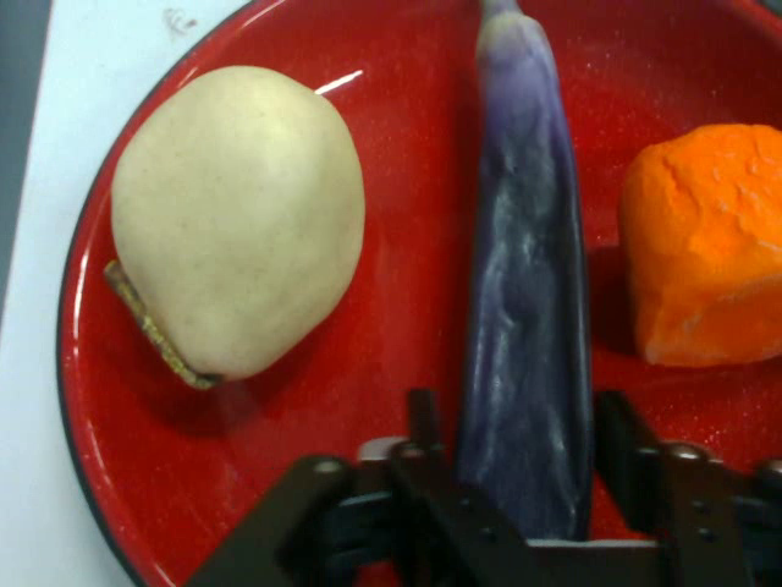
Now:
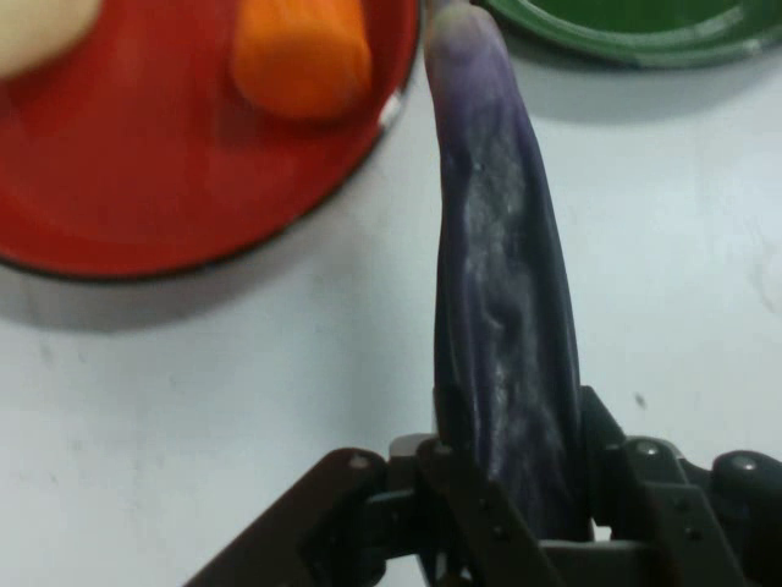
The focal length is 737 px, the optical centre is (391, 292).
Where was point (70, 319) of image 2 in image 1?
out of view
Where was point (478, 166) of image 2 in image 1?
moved
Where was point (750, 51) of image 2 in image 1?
out of view
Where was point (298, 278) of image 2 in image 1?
out of view
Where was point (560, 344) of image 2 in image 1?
moved
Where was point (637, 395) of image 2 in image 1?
out of view
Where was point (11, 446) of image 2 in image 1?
out of view
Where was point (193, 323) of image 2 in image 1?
out of view
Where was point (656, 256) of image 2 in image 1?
out of view
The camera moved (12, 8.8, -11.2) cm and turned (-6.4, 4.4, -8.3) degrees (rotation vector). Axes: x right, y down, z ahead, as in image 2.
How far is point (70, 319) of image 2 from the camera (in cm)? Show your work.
Same point in image 1: out of view, so can't triangulate
Depth ~ 32.3 cm
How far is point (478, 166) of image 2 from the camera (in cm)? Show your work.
Same point in image 1: it moved, so can't triangulate
Depth ~ 18.5 cm
